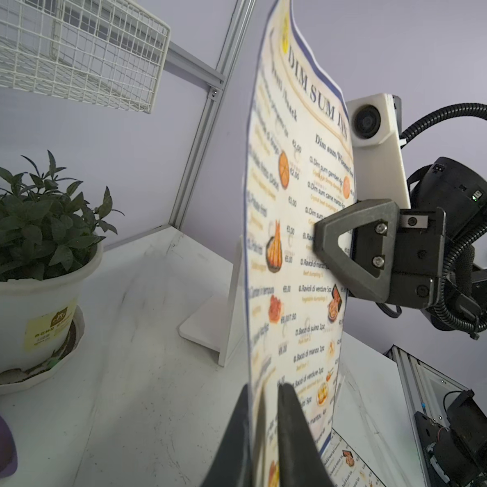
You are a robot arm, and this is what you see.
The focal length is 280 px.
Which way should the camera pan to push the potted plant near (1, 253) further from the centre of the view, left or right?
Right.
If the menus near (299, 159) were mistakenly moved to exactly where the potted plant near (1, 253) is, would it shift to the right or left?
Left.
